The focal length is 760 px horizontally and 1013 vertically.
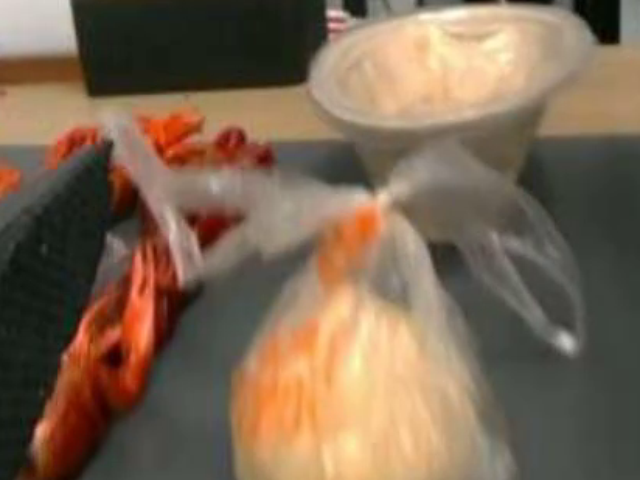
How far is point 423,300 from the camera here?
0.828ft

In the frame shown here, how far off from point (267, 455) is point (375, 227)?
65mm

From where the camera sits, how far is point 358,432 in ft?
0.754

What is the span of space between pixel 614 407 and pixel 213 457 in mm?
149

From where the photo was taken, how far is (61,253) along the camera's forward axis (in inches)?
4.09

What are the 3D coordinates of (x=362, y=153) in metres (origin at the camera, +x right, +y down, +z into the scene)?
(0.023, -0.034, 0.388)

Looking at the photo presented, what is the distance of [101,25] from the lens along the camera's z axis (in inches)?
29.69

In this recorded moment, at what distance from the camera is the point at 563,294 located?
333 mm

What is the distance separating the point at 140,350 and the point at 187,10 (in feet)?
1.504

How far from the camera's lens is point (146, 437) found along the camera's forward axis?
0.300m

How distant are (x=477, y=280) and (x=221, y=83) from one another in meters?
0.444

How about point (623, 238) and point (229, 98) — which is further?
point (229, 98)

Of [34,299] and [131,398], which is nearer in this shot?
[34,299]

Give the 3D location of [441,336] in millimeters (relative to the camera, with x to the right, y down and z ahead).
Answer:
(42, 24, 253)

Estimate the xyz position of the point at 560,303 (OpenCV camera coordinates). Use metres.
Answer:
(0.108, 0.021, 0.332)

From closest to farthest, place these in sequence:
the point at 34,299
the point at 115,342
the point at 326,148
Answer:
1. the point at 34,299
2. the point at 115,342
3. the point at 326,148

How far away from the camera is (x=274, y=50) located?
0.725 metres

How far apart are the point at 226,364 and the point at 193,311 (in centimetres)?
4.4

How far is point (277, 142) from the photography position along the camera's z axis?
578 mm

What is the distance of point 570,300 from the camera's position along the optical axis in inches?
12.97

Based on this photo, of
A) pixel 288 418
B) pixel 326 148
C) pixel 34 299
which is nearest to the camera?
pixel 34 299

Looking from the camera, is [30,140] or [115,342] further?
[30,140]

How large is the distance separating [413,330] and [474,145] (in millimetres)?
142
